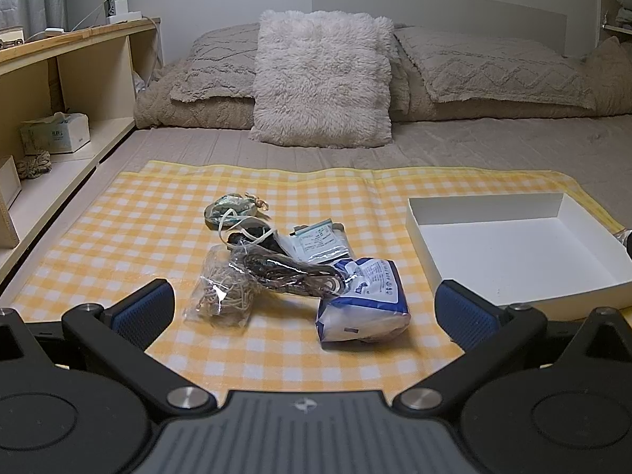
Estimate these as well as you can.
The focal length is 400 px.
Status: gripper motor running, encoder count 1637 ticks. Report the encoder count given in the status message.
The encoder count is 1637 ticks.
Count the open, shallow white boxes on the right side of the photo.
There is one open, shallow white box.
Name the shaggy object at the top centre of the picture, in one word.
Pillow
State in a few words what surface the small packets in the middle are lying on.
A yellow and white checked cloth
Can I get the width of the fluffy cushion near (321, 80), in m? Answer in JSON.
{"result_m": 0.352}
